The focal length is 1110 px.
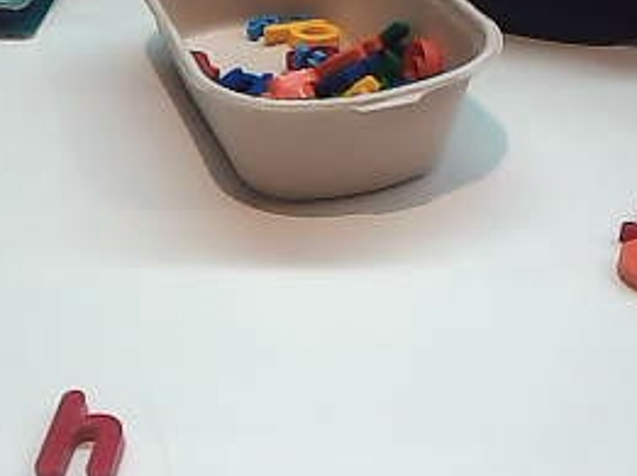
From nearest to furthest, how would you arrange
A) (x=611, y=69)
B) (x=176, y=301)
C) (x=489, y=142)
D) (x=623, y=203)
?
(x=176, y=301) < (x=623, y=203) < (x=489, y=142) < (x=611, y=69)

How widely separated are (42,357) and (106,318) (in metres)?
0.03

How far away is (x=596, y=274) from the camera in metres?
0.36

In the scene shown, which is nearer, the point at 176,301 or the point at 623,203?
the point at 176,301

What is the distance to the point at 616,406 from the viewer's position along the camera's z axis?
0.31 m

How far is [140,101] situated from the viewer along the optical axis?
46.4 cm

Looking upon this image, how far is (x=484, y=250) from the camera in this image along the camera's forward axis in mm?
374

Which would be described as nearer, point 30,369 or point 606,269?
point 30,369

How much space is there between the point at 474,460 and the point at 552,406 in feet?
0.10

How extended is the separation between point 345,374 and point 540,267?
83 millimetres

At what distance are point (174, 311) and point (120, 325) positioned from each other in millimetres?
17

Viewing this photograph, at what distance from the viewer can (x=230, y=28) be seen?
515 mm

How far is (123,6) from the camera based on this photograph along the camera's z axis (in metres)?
0.54

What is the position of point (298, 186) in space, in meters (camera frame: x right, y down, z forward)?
(-0.007, -0.018, 0.389)

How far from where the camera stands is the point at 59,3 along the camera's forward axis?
547 millimetres

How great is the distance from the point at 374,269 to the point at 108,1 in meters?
0.26

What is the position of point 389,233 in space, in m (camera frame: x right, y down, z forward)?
(0.024, -0.002, 0.382)

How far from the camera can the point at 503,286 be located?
14.06 inches

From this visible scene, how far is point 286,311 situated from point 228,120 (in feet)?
0.23

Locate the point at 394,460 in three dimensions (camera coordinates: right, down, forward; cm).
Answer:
(2.0, 5.9, 29.5)

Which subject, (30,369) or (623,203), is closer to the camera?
(30,369)

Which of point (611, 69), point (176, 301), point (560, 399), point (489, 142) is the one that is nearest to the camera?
point (560, 399)

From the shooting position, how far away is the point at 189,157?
0.42 metres
